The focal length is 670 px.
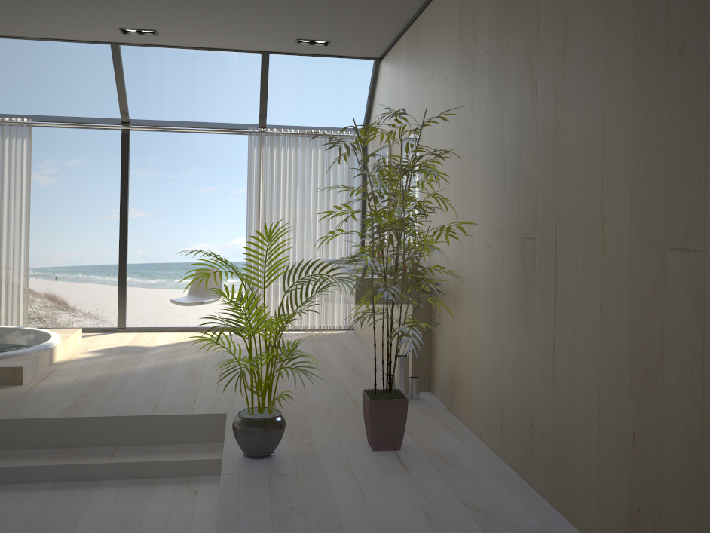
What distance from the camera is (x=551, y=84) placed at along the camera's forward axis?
278 cm

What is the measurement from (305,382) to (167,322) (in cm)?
1279

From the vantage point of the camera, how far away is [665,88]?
2023mm

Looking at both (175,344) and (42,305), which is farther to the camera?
(42,305)

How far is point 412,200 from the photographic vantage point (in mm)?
3193

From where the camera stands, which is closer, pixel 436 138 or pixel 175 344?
pixel 436 138

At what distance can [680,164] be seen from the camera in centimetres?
196

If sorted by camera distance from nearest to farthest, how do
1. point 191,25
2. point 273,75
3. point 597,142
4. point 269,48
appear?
1. point 597,142
2. point 191,25
3. point 269,48
4. point 273,75

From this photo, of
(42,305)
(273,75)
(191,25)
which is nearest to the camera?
(191,25)

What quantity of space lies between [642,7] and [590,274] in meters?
0.95

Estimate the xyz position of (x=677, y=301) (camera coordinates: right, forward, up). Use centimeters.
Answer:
(95, 199, -10)

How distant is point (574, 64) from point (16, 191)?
5653mm

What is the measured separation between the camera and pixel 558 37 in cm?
271

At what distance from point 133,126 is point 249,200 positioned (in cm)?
137

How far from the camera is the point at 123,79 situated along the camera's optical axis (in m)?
6.27

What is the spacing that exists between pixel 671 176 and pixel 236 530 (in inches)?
76.6

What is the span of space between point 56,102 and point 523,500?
15.6 m

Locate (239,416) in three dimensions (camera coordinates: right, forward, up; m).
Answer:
(-0.56, 3.26, -0.72)

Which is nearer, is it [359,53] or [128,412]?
[128,412]

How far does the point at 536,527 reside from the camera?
262cm

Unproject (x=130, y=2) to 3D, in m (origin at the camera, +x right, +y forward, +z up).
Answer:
(-1.67, 4.83, 1.96)

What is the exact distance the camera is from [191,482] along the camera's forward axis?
367cm

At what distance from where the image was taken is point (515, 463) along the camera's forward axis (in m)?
3.19
